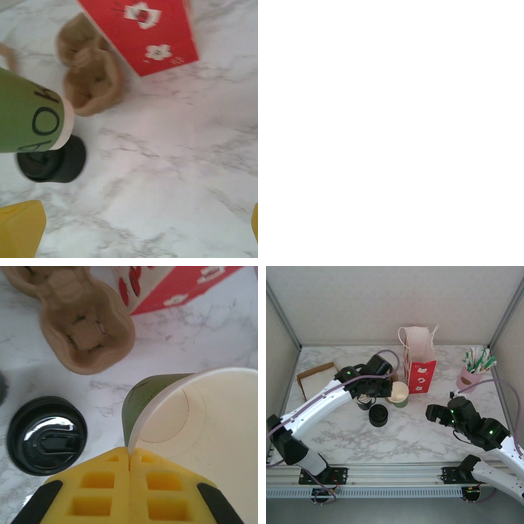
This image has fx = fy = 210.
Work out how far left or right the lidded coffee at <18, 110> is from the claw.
10.3 centimeters to the left
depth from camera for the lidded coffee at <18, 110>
about 16.6 centimeters
